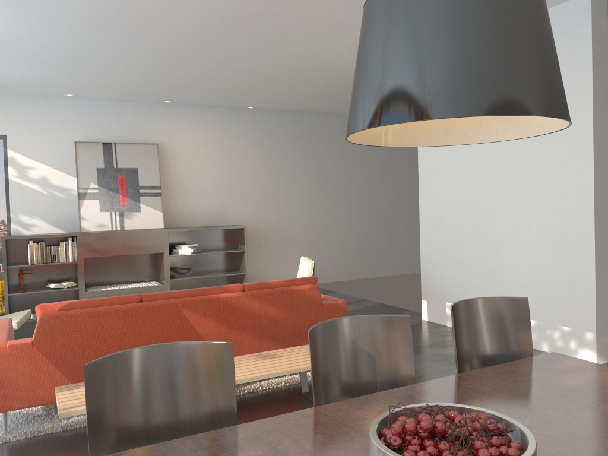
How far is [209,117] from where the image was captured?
879 centimetres

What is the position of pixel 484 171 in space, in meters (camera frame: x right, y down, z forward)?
(1.88, -0.54, 5.51)

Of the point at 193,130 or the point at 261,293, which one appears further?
the point at 193,130

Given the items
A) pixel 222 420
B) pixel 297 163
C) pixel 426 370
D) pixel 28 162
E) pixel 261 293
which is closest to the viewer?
pixel 222 420

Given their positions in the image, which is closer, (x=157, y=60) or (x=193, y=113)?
(x=157, y=60)

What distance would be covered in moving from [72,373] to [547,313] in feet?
13.3

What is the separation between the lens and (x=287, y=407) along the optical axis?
375 cm

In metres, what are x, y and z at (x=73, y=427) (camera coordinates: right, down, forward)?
(-1.53, 1.36, 3.50)

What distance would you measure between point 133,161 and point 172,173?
683 mm

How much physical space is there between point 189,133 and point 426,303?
472 centimetres

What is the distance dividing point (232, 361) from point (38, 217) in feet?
22.6

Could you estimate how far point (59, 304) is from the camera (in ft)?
11.3

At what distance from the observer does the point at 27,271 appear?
7.43 m

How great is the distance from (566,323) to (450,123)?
150 inches

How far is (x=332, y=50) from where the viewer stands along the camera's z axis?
5834 mm

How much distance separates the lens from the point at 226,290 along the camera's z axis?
3946 millimetres

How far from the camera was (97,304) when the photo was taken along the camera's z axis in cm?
353

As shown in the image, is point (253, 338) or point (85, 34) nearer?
point (253, 338)

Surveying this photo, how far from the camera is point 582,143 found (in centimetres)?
452

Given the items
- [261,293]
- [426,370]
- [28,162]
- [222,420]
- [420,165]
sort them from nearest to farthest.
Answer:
[222,420] → [261,293] → [426,370] → [420,165] → [28,162]

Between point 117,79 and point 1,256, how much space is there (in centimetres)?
307

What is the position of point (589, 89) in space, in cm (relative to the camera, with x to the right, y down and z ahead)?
(241, -113, 445)

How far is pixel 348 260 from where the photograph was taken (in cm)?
1009
